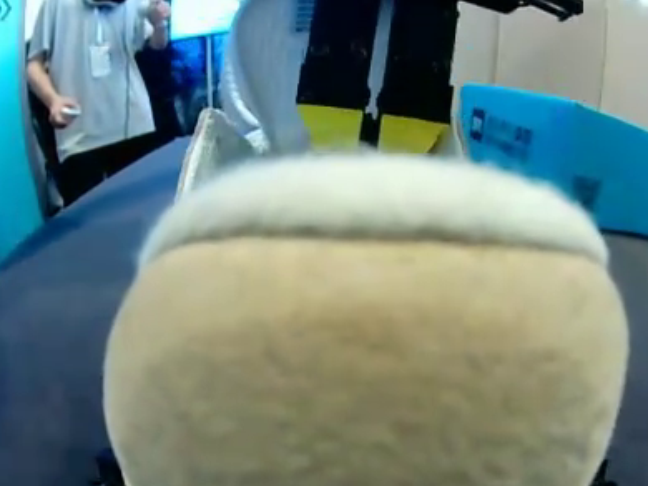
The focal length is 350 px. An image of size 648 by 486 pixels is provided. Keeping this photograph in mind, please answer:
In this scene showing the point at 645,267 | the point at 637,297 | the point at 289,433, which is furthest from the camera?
the point at 645,267

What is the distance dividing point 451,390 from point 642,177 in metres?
0.464

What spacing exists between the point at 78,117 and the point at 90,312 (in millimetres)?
1065

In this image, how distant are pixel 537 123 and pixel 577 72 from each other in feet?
6.661

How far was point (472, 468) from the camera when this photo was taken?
0.033 m

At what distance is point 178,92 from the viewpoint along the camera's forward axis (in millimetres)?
1906

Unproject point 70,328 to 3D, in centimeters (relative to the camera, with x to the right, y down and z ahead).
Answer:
(-17.3, 4.9, 18.7)

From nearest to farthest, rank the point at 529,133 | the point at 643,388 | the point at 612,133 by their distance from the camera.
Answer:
the point at 643,388 < the point at 612,133 < the point at 529,133

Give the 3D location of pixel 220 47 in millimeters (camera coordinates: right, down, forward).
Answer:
(-607, -1139, 1734)

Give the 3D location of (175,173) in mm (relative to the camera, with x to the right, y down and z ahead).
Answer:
(-232, -113, 509)

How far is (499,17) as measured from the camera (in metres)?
1.521

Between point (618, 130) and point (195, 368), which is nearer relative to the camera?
point (195, 368)

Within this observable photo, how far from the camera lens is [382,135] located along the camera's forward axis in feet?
0.340

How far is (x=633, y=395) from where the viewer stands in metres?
0.123

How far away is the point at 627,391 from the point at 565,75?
7.466 feet

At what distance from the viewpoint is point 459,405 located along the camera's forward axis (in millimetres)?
34

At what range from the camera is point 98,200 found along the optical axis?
0.433 metres

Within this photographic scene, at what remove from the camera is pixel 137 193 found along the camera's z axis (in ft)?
1.431

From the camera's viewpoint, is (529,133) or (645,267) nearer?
(645,267)

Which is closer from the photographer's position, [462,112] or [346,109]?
[346,109]

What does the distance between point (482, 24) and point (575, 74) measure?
68.1cm

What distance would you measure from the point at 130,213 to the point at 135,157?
97.7cm

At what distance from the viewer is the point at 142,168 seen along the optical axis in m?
0.581
